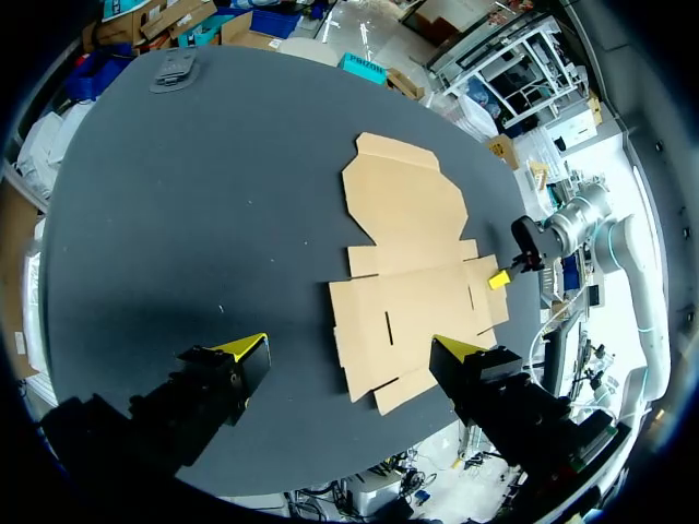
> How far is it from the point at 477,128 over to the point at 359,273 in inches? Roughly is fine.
~75 in
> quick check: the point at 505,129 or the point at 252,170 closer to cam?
the point at 252,170
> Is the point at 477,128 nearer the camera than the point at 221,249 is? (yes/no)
no
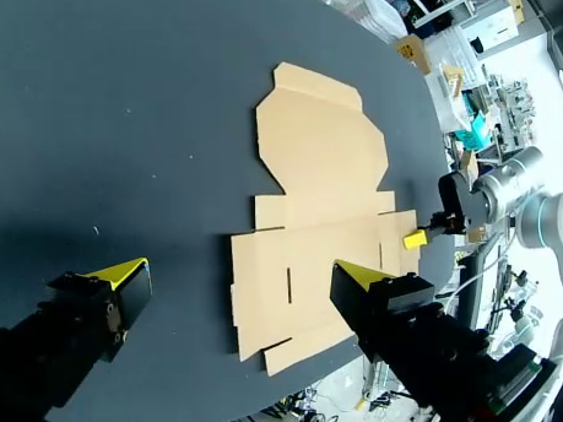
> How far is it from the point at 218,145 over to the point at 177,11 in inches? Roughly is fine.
~7 in
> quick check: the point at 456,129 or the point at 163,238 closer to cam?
the point at 163,238
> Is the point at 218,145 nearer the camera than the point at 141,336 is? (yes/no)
no
